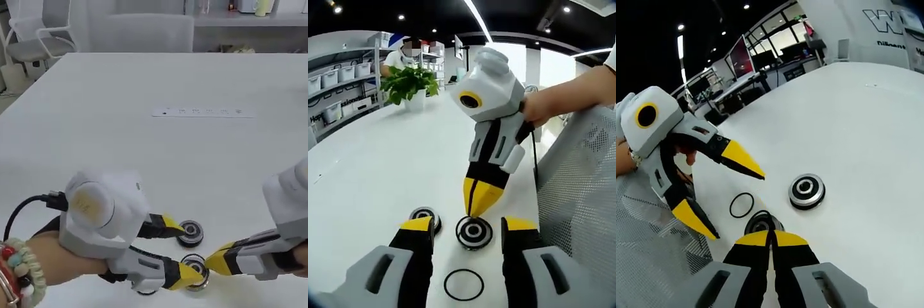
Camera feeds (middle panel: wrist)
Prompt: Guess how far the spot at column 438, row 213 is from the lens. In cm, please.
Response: 18.8 centimetres

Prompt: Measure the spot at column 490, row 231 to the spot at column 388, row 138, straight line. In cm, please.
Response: 45.2 centimetres

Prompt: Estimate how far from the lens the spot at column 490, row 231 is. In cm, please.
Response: 14.2 centimetres

